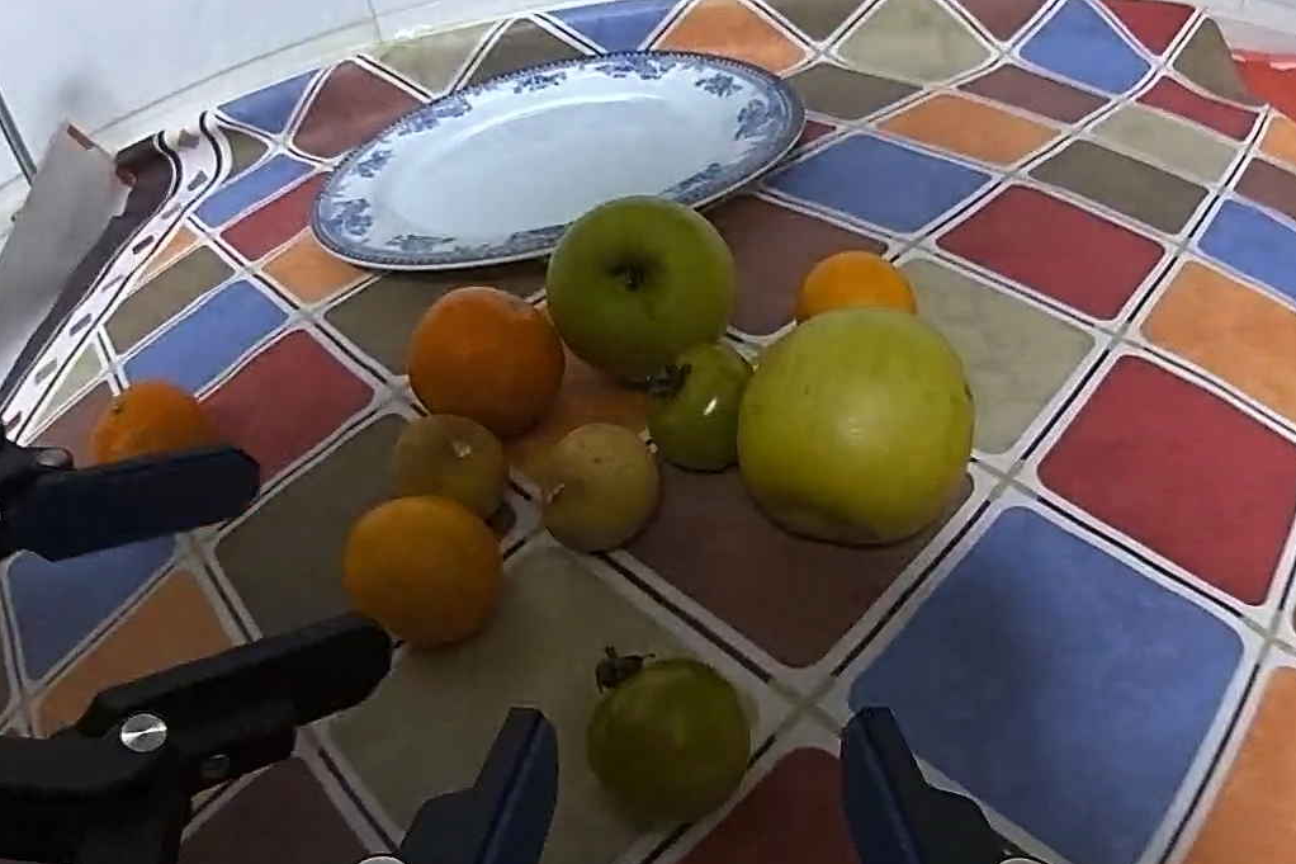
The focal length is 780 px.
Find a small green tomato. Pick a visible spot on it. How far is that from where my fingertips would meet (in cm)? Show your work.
Where the fingertips would meet: at (703, 731), depth ≈ 12.9 cm
Small green tomato: at (668, 739), depth ≈ 12.6 cm
Ahead = object depth − fingertip depth = 12.6 − 12.9 = -0.3 cm
Right of the fingertips ≈ -0.6 cm
Down from the fingertips ≈ 0.0 cm
Total distance = √(ahead² + right² + down²) = √((-0.3)² + (-0.6)² + 0.0²) = 0.7 cm
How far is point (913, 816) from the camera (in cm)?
8.8
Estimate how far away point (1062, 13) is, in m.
0.363
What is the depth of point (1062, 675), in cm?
14.7
